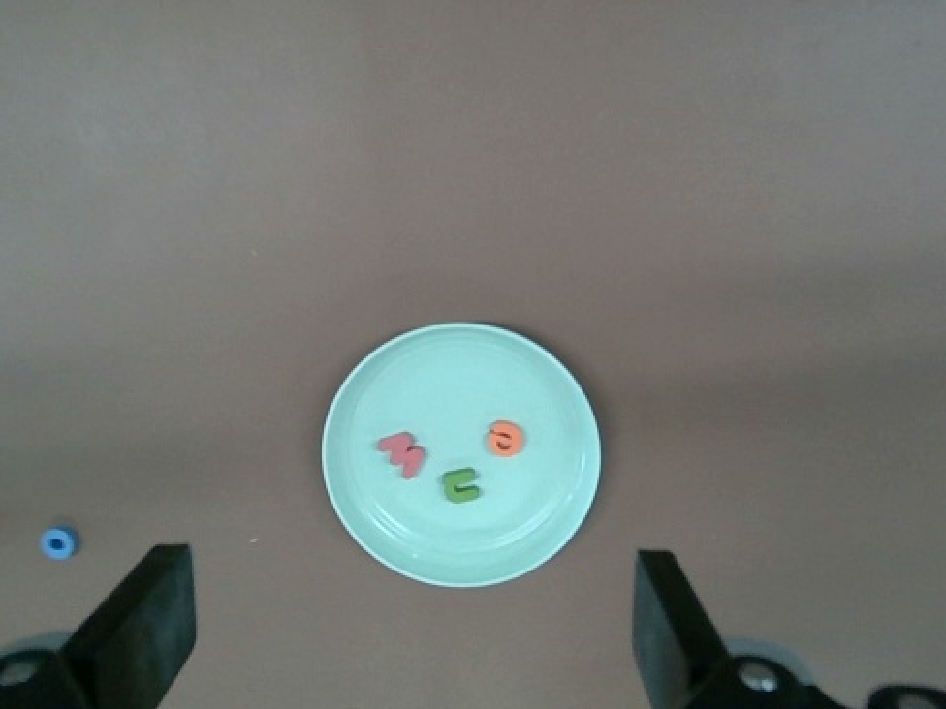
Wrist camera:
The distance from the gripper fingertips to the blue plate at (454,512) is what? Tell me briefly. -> About 41.1 cm straight-line.
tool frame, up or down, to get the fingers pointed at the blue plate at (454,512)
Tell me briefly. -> Go down.
